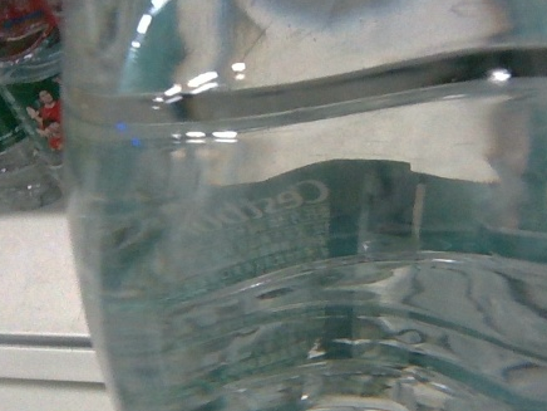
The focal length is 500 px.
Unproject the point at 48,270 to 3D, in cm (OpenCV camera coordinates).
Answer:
(-16.2, 4.7, 36.3)

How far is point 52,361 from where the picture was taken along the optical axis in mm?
322

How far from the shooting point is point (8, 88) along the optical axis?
1.064 ft

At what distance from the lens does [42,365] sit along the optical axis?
1.066ft

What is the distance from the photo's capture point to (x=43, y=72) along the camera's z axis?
0.315m

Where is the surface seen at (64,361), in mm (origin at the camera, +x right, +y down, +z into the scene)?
(-134, 100, 319)

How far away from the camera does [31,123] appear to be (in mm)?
339

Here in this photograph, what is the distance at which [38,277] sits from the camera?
36.1cm

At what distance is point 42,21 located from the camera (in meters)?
0.305

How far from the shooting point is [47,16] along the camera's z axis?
30.5 cm

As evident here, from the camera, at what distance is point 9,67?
31.2cm

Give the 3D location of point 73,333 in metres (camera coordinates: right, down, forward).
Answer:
(-0.127, 0.082, 0.318)
